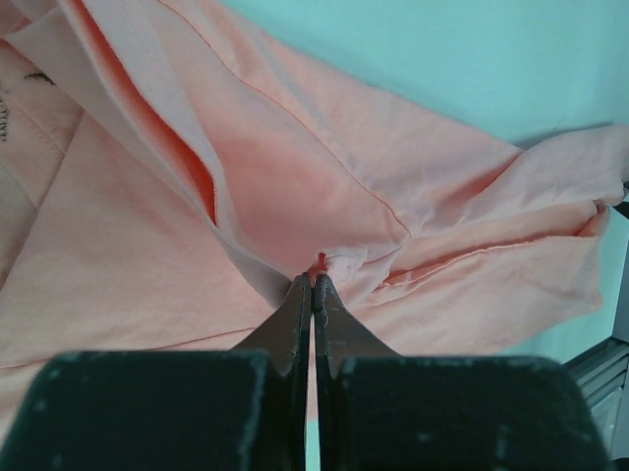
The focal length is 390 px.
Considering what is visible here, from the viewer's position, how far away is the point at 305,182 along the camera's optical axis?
0.741ft

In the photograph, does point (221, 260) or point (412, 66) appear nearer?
point (221, 260)

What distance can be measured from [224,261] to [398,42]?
0.605ft

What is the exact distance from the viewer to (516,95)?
1.094 feet

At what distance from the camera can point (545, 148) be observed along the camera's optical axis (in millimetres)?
353

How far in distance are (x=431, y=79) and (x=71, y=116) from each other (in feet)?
0.752

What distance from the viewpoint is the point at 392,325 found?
0.968 feet

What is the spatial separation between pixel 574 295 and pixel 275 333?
0.475m

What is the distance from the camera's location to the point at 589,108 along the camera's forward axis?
15.88 inches

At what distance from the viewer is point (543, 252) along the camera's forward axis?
15.41 inches

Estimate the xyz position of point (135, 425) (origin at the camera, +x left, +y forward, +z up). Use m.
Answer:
(0.014, 0.029, -0.015)

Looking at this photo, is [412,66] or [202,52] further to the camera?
[412,66]

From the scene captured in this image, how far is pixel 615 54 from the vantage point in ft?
1.358

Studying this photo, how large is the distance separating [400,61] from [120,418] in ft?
0.898

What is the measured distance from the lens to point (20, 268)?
0.525 feet

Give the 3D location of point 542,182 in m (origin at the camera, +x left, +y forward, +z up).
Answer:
(-0.210, 0.348, 0.049)

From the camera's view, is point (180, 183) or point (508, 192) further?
point (508, 192)
